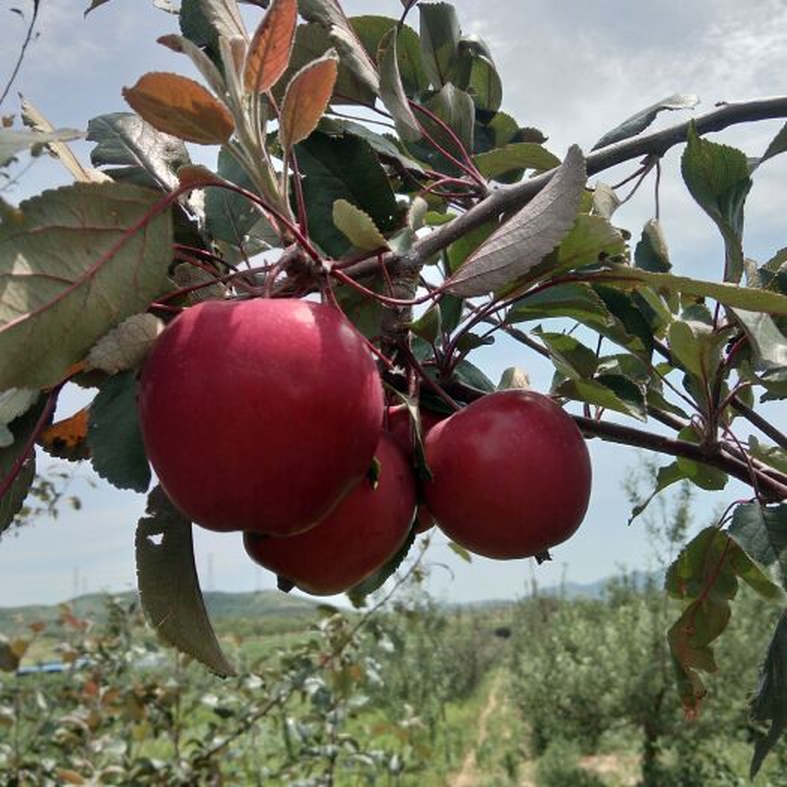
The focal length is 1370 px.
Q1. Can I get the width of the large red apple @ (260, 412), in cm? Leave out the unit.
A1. 7.8

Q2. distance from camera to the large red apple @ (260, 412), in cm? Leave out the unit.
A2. 43.5

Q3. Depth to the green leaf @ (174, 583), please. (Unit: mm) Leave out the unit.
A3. 515

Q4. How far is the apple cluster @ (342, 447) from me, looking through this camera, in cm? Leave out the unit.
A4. 44.9

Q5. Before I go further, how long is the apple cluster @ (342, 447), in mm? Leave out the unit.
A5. 152

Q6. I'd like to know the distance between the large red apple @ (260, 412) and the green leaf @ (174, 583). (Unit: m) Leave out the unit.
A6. 0.111

